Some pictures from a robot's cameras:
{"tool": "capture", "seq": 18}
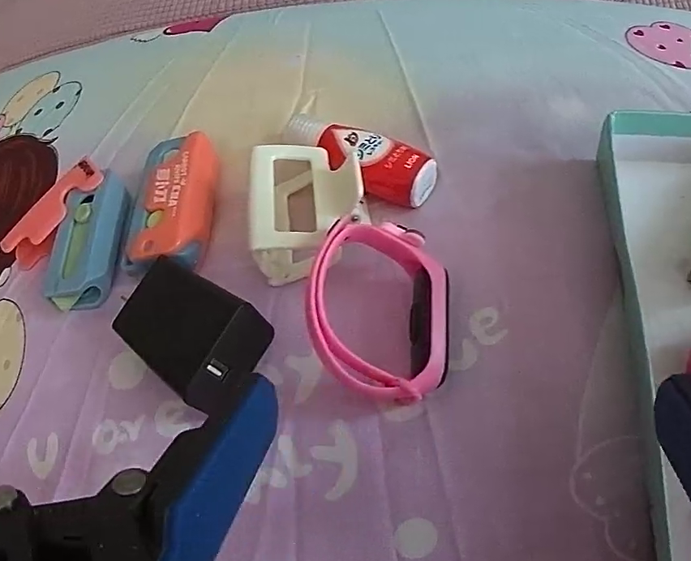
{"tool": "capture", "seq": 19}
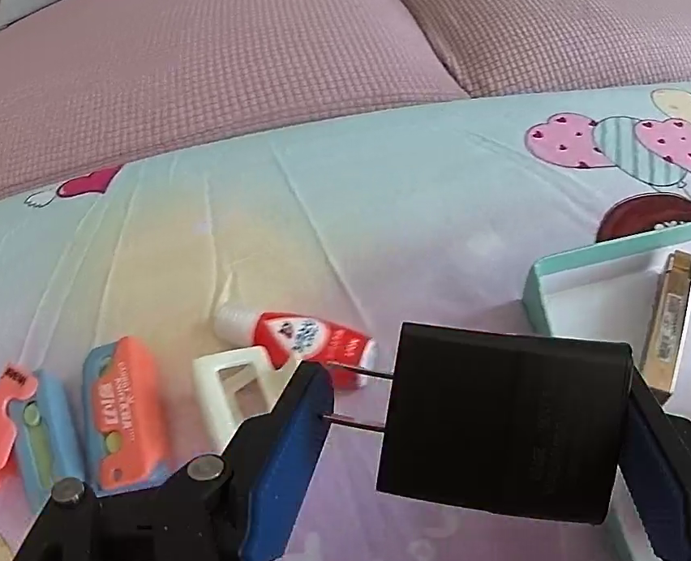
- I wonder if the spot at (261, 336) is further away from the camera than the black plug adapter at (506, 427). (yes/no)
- Yes.
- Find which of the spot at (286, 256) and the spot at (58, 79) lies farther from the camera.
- The spot at (58, 79).
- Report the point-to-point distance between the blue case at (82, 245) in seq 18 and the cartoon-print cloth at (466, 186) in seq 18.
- ~181 millimeters.
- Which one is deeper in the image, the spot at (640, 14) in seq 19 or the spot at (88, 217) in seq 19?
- The spot at (640, 14) in seq 19.
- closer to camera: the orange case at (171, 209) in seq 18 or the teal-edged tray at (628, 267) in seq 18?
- The teal-edged tray.
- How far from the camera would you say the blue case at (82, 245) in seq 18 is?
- ~213 millimeters.
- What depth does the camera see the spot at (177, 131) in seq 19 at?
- ~357 millimeters.
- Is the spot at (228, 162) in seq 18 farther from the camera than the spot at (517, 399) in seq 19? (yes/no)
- Yes.
